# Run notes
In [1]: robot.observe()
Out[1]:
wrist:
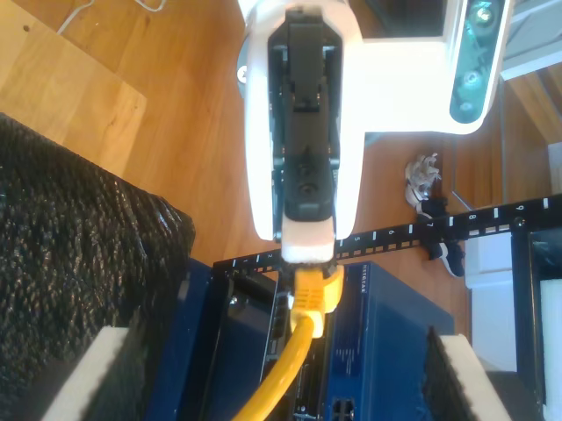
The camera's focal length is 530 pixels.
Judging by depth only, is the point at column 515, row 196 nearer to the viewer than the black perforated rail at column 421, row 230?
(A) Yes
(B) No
B
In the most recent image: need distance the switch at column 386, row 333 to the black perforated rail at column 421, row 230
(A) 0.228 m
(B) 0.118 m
B
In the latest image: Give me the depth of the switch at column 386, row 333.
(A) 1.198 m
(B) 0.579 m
B
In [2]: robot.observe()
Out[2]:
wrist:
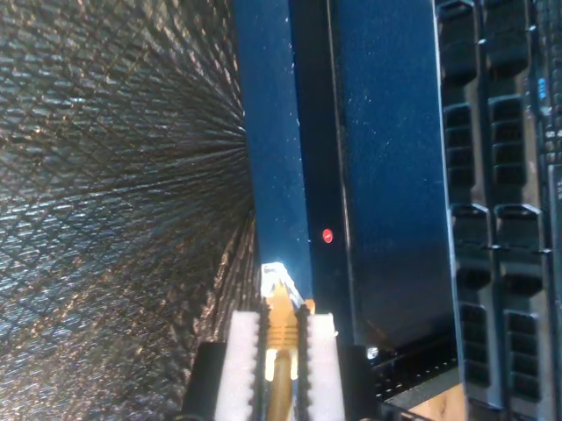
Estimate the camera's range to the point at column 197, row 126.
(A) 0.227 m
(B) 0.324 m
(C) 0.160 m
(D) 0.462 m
B
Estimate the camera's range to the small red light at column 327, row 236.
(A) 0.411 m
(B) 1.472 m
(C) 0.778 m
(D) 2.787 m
A
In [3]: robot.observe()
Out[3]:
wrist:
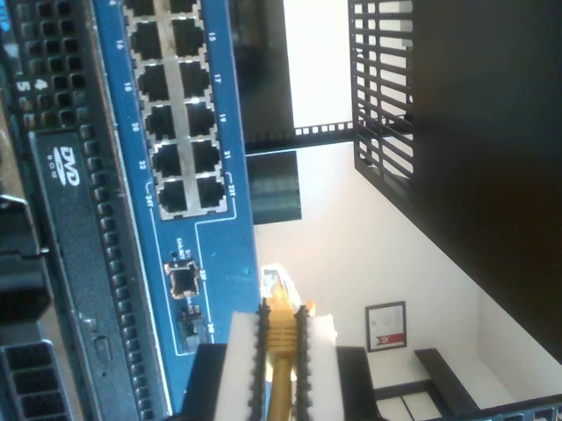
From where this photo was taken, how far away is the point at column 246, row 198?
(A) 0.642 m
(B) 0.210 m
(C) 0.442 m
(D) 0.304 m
B
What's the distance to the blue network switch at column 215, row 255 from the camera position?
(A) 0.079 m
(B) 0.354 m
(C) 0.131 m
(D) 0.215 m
D
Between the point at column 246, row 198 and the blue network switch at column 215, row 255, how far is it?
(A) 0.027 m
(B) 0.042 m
A
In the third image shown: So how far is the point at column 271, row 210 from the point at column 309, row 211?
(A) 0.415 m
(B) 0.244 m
B
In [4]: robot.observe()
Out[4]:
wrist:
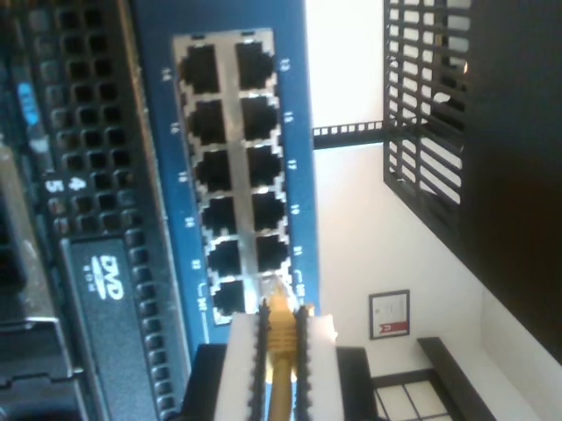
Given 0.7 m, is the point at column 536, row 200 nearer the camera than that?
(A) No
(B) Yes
B
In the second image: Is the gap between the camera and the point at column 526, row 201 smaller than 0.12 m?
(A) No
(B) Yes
A
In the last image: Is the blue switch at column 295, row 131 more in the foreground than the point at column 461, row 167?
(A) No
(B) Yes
B
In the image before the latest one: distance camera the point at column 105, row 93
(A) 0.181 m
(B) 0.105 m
A
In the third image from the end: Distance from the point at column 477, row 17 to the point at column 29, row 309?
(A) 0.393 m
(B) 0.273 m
B
